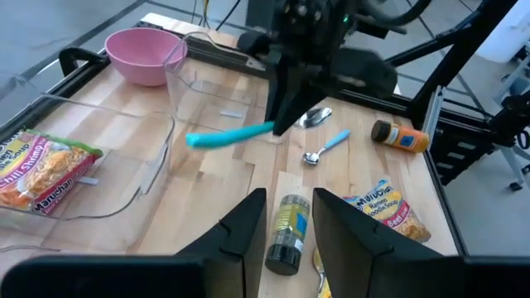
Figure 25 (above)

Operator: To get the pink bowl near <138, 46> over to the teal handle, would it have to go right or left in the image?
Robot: right
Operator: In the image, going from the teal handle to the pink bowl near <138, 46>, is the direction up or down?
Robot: up
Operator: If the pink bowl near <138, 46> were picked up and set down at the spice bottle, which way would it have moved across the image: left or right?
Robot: right
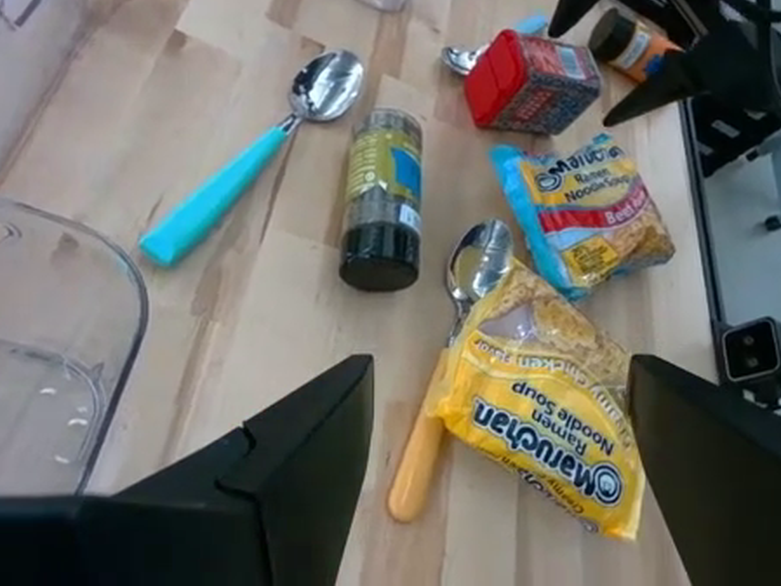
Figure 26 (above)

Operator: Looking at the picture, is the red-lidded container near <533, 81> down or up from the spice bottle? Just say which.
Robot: up
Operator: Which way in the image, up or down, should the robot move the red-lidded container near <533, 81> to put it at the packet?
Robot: down
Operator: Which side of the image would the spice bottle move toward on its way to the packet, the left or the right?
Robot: right
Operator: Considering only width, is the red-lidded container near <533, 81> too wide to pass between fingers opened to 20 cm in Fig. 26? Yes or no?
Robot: No.
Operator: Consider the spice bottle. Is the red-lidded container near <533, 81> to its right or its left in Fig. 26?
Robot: right
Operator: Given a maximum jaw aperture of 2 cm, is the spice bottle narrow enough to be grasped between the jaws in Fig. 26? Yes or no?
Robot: No.
